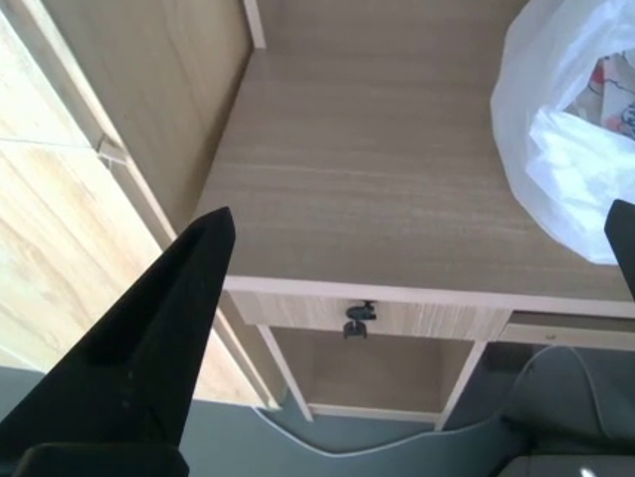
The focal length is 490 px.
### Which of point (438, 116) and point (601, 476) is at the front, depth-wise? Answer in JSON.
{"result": "point (438, 116)"}

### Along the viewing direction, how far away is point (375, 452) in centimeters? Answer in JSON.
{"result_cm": 103.3}

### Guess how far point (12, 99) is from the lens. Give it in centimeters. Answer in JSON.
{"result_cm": 37.8}

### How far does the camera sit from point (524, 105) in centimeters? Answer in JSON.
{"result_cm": 40.3}

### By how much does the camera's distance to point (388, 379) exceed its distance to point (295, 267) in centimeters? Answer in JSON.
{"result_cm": 53.0}

